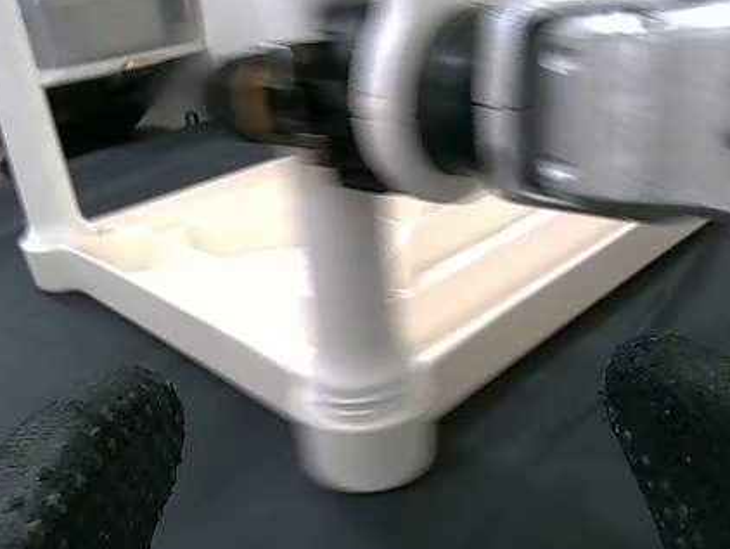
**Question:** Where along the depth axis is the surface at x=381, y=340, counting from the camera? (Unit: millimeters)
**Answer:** Roughly 266 millimeters from the viewpoint.

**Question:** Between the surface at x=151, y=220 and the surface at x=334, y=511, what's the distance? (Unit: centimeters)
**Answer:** Straight line: 31.6 centimeters.

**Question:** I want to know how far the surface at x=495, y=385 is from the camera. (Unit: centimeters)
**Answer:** Roughly 34.2 centimeters from the viewpoint.

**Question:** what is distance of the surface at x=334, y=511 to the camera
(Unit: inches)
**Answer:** Roughly 10.6 inches.

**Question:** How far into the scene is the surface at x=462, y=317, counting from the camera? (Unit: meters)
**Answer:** Estimated at 0.350 meters.

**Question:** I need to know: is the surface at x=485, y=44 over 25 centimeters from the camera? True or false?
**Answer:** False

